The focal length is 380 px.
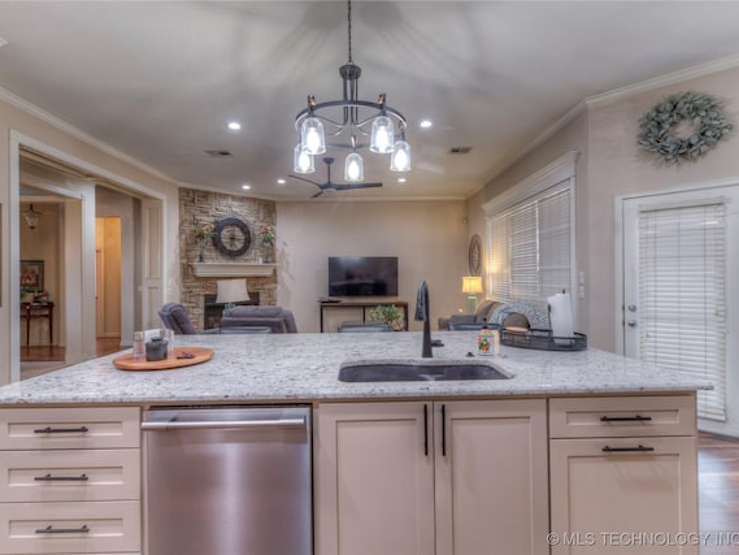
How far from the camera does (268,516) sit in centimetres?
130

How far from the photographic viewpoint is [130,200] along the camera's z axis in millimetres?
6348

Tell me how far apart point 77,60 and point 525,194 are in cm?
452

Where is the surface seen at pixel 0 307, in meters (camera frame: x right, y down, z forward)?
(-3.02, 0.24, 3.07)

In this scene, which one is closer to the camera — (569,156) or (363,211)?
(569,156)

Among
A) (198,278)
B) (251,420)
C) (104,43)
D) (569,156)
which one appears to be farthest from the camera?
(198,278)

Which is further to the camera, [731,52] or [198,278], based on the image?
[198,278]

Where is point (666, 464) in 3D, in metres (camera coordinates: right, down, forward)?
(1.07, 0.67, 1.35)

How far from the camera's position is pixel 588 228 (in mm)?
3349

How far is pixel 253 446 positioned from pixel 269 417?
0.39 ft

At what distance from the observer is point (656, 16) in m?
2.26

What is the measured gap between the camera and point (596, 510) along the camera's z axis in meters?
1.35

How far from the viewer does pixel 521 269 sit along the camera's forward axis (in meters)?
4.93

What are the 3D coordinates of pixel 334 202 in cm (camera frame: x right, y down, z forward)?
(-68, -146, 728)

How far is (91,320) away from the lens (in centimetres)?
536

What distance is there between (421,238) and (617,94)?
4.36 m

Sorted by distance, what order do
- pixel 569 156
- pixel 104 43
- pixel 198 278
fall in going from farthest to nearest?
pixel 198 278 → pixel 569 156 → pixel 104 43

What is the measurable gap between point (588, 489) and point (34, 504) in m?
1.95

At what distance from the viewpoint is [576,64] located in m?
2.75

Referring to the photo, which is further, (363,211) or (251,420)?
(363,211)

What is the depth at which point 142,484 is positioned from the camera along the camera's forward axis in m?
1.31

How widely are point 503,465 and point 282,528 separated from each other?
0.81 meters

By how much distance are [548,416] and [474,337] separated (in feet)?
3.16
